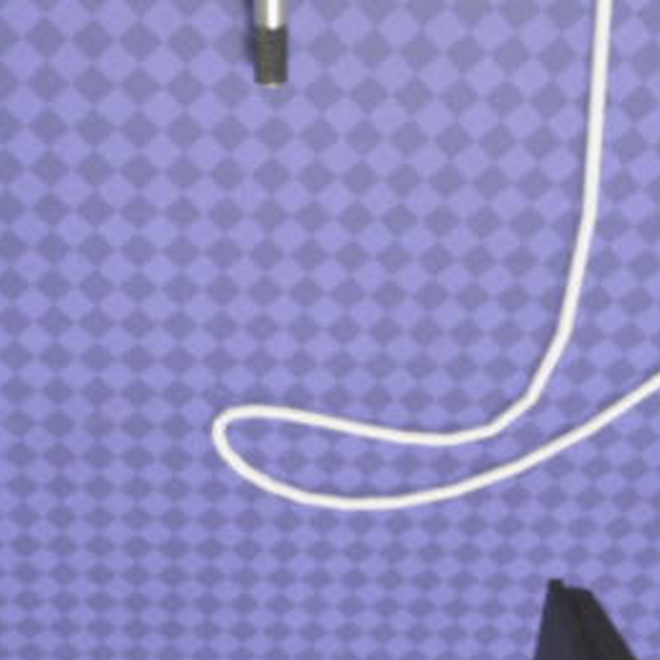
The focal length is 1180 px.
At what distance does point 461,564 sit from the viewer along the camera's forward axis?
441 millimetres

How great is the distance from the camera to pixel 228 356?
386mm

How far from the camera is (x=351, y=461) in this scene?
41.2 centimetres

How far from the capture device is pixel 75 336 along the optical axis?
1.236ft

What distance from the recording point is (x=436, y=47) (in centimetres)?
33.9
